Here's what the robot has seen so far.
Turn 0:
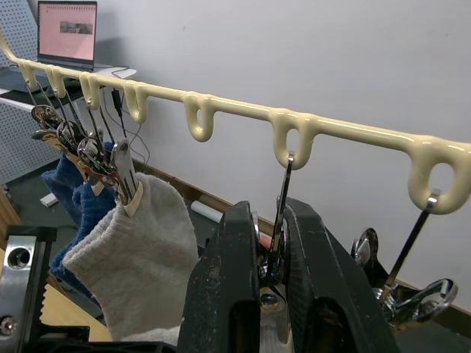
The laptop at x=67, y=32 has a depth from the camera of 1114 mm.
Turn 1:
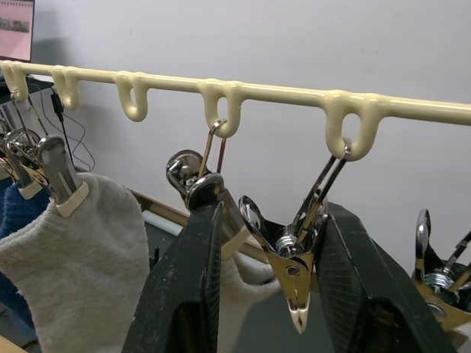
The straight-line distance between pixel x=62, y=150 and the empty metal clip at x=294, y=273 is 129 mm.
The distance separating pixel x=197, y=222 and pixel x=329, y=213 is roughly 37 mm.
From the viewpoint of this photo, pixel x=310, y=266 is 90 mm away.
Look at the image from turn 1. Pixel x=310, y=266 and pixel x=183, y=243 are 41 mm apart.
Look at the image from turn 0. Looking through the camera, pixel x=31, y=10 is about 1334 mm away.
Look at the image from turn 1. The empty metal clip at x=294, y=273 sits 92 mm from the camera.
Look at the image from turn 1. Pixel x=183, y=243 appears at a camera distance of 74 mm.
